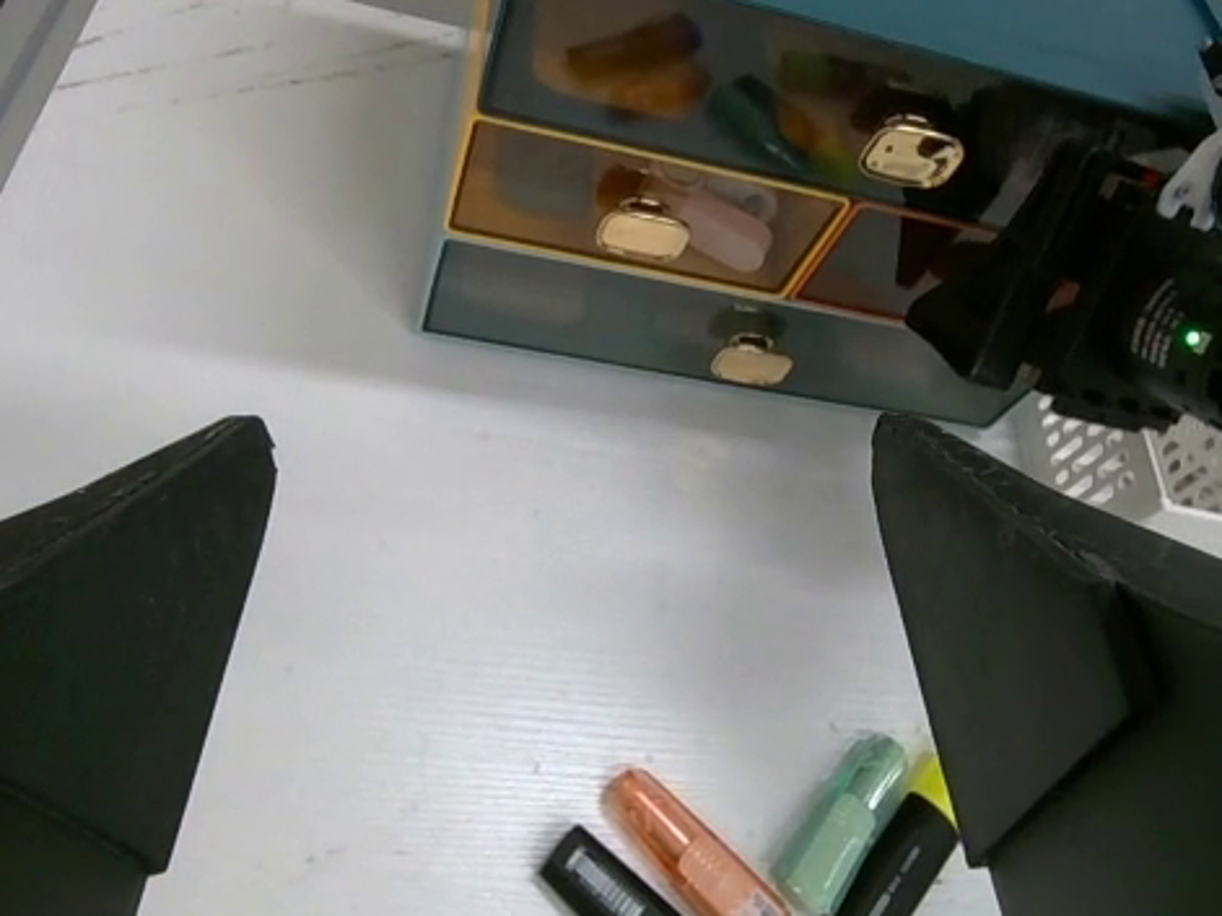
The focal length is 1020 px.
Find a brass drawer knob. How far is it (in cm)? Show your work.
Pixel: (748, 361)
Edge pixels: (718, 355), (793, 363)
Size in the image = √((793 − 718)² + (363 − 355)²) = 75 px
Physical size ≈ 3.7 cm
Depth = focal length × physical size ÷ size in the image = 1020 × 3.7 ÷ 75 = 50.3 cm
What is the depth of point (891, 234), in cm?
44.1
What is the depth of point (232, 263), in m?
0.500
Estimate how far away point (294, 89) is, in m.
0.579
